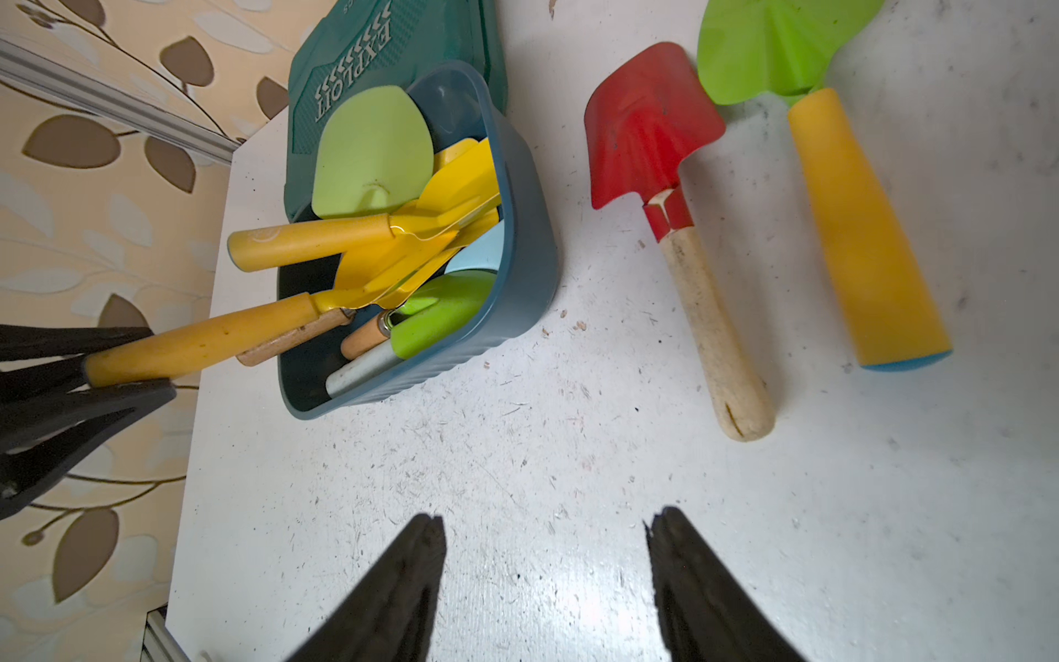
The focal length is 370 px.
[request] Which of the yellow handle at (860, 230) or the yellow shovel at (200, 345) could the wrist camera touch with a longer straight move?
(A) the yellow shovel
(B) the yellow handle
[reply] (A)
[request] If the camera swivels sideways, in which direction, left or right, is the yellow handle at (860, 230) lost before it is ever centred?
(A) right
(B) left
[reply] (B)
[request] Which side of the image centre is crowded by the yellow shovel at (200, 345), left or right?
(A) left
(B) right
[reply] (A)
[request] If the photo were mistakenly rotated 180 degrees and then flipped left-to-right, which side of centre would the yellow shovel at (200, 345) be on, left or right?
(A) right
(B) left
[reply] (B)
[request] If a strip of tape covers one side edge of the picture far enough to hide the red shovel at (647, 125) but not the yellow handle at (860, 230), which edge is it on: left or right?
(A) left
(B) right
[reply] (A)
[request] Pushing a blind up over this picture from the bottom, which disappears first: the yellow shovel at (200, 345) or the yellow handle at (860, 230)?
(A) the yellow handle
(B) the yellow shovel
[reply] (B)
